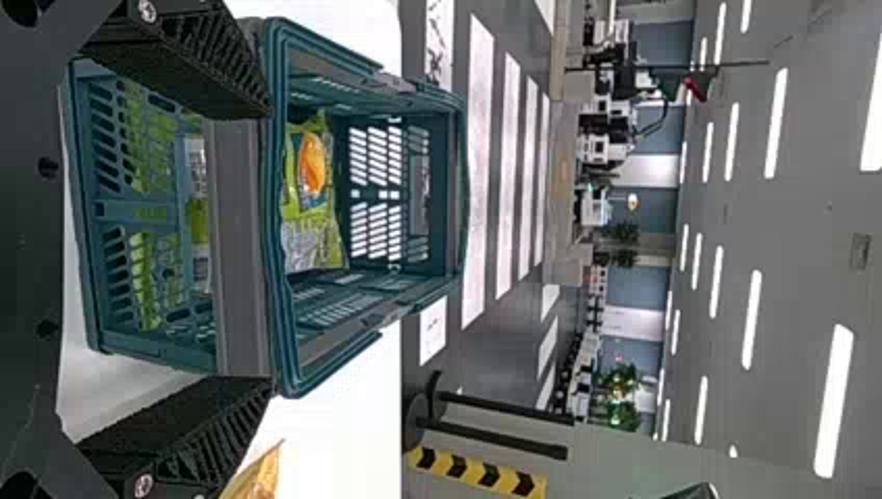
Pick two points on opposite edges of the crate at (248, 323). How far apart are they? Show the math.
Actual size ≈ 34.1 cm
Opposite edges: (76, 215), (465, 201)
Size in the image = sqrt((465 - 76)^2 + (215 - 201)^2) = 389 px
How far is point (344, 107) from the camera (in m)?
0.473
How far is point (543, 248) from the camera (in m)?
6.581
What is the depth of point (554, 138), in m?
6.610
